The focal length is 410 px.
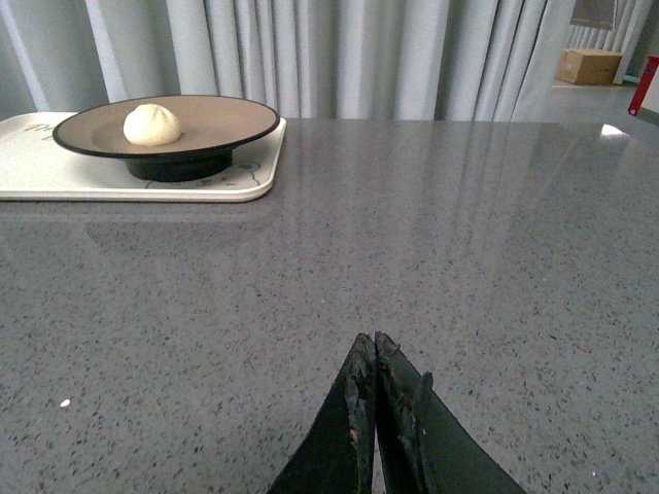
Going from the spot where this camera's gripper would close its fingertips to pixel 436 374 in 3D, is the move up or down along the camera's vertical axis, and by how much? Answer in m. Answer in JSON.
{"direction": "down", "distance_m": 0.042}

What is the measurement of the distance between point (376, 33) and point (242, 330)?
0.511 metres

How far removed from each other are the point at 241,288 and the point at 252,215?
0.107 metres

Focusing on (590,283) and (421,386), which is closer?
(421,386)

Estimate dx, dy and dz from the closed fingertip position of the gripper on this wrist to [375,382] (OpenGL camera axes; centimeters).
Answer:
(0.1, -0.3, 1.9)

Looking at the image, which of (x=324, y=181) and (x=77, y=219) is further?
(x=324, y=181)

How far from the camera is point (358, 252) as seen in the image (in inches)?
12.50

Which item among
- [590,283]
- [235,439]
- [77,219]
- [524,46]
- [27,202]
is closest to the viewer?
[235,439]

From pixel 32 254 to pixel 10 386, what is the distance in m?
0.138

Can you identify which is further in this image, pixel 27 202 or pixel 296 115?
pixel 296 115

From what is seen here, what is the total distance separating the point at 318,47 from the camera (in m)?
0.596

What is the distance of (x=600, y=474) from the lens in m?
0.171

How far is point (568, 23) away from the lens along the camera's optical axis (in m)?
0.593

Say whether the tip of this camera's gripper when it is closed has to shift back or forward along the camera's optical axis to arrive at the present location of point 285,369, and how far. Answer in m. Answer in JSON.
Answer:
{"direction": "forward", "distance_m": 0.116}

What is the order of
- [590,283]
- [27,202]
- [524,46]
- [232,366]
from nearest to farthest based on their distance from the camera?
1. [232,366]
2. [590,283]
3. [27,202]
4. [524,46]

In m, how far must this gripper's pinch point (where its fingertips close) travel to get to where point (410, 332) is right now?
0.149

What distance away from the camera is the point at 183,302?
262mm

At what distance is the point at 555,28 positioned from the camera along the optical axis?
58.3 cm

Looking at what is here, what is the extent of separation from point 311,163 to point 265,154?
0.190ft

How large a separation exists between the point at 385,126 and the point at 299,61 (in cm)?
15.8

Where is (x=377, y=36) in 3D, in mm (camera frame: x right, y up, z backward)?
(69, 313, -591)

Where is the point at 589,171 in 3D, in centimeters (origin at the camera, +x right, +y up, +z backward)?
(30.1, 9.4, -47.1)

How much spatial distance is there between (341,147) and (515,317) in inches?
13.45

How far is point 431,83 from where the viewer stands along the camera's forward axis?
0.621 metres

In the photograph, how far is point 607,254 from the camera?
320mm

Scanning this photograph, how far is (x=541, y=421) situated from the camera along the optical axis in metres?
0.192

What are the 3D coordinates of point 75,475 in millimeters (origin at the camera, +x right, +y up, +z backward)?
(-105, -92, -167)
